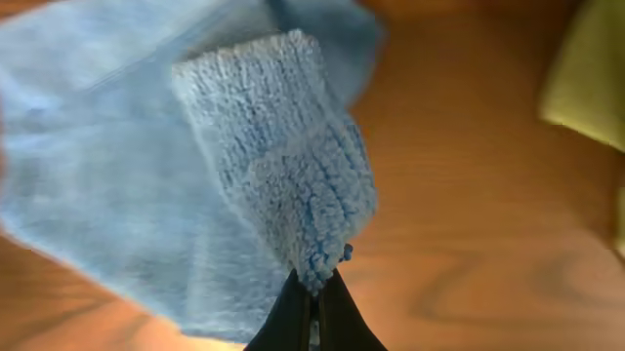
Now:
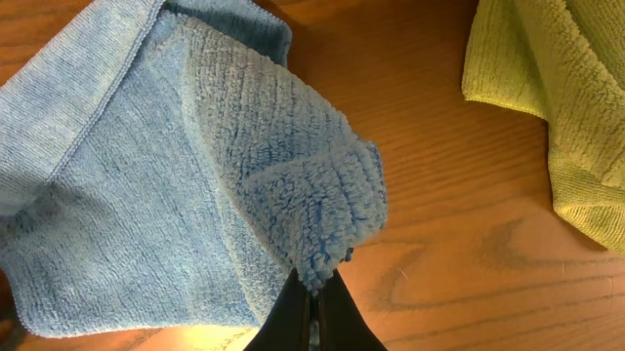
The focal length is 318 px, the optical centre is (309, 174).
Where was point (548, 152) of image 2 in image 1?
[618, 188]
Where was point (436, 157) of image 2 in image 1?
[500, 175]
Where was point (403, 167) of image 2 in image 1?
[466, 180]
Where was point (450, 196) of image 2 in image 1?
[509, 217]
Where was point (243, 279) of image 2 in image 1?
hidden
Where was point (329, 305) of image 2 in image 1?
on the gripper
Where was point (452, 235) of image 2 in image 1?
[504, 256]
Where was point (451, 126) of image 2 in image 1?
[522, 146]
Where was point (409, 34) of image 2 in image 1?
[494, 46]
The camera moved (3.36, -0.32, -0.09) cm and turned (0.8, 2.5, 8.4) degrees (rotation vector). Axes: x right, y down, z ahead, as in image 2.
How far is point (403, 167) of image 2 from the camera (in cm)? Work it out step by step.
Same point in image 1: (466, 180)
Lens distortion: small
Corrected for the turn = (466, 180) rotated by (-0.8, -2.5, -8.4) degrees = (449, 163)
Disparity in x = 449 - 403 = 46 px
Pixels from centre = 449 - 309 = 140 px
Depth = (focal length * move right - pixels from centre * move ahead) / disparity = (318 * 3.36 - 140 * (-0.09)) / 46 = (1068.48 - (-12.6)) / 46 = 1081.08 / 46 = 23.5 cm
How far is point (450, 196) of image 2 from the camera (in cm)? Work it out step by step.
Same point in image 1: (509, 217)
Lens distortion: small
Corrected for the turn = (509, 217) rotated by (-0.8, -2.5, -8.4) degrees = (495, 192)
Disparity in x = 495 - 450 = 45 px
Pixels from centre = 495 - 309 = 186 px
Depth = (focal length * move right - pixels from centre * move ahead) / disparity = (318 * 3.36 - 186 * (-0.09)) / 45 = (1068.48 - (-16.74)) / 45 = 1085.22 / 45 = 24.1 cm
